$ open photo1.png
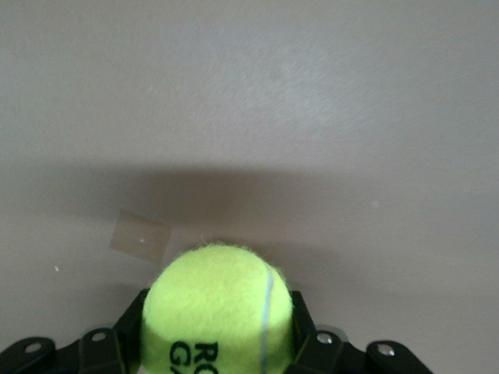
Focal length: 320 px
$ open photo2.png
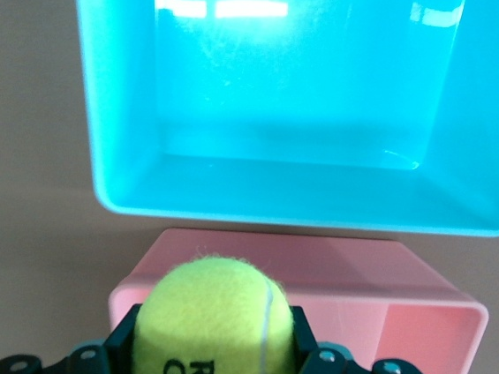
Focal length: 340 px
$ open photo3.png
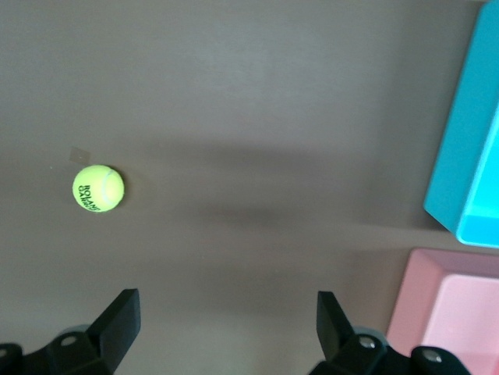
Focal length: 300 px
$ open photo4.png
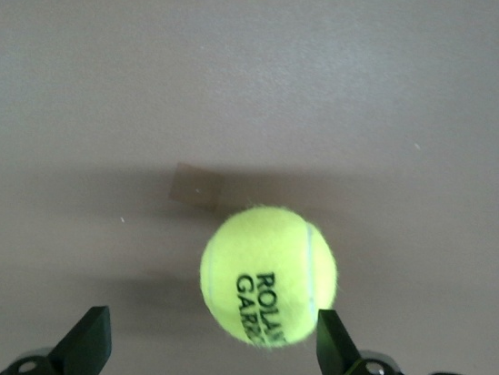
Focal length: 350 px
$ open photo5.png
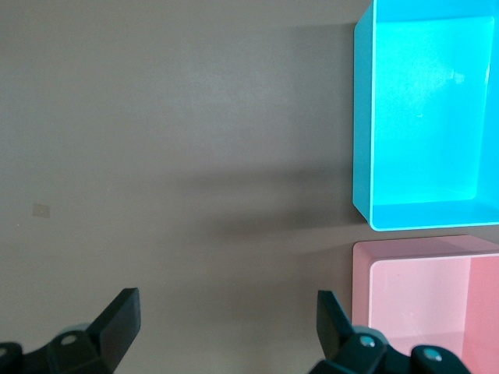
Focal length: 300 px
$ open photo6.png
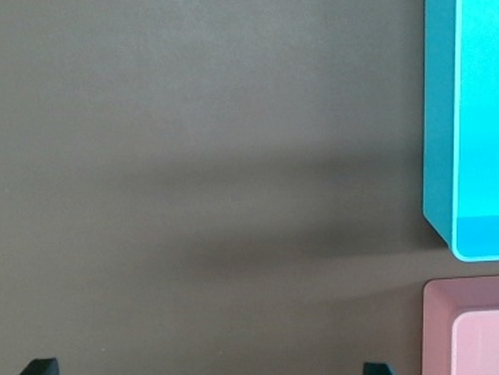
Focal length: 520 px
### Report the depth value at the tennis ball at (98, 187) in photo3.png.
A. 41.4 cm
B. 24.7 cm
A

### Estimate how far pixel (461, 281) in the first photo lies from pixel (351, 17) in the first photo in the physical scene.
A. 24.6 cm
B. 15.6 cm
B

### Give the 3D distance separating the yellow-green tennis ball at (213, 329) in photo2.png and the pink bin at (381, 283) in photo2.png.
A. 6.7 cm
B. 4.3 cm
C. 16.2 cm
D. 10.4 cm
C

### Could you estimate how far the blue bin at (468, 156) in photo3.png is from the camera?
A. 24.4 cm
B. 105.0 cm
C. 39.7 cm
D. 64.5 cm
C

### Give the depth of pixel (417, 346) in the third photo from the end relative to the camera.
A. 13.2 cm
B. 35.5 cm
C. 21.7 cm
C

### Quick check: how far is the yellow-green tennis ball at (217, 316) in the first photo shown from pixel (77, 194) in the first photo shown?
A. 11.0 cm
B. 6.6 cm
A

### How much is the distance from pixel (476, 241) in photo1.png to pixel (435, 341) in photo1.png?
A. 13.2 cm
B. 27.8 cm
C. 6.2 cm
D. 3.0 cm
C

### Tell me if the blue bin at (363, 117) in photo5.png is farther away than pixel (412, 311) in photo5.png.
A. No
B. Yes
A

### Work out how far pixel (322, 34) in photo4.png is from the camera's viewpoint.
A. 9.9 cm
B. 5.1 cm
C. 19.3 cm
C

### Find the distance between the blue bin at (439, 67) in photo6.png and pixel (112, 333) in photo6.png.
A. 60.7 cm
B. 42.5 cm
B

